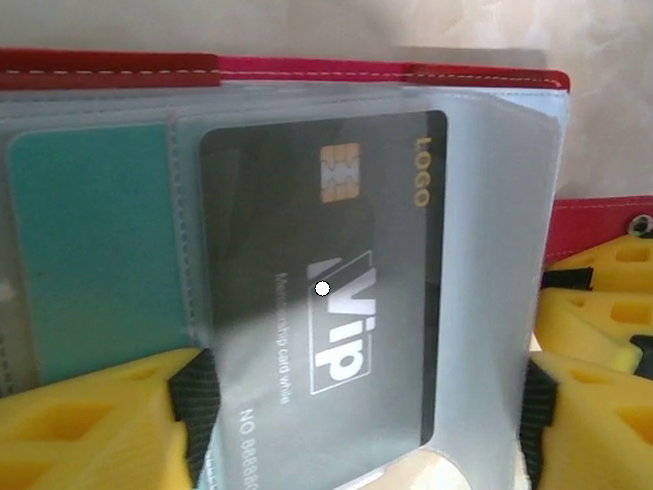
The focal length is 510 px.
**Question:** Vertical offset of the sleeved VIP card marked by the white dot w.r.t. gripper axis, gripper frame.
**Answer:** 0.9cm up

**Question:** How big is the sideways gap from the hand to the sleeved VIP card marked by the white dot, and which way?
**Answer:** 0.8cm left

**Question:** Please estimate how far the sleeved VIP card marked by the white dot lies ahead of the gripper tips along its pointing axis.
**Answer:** 1.4cm

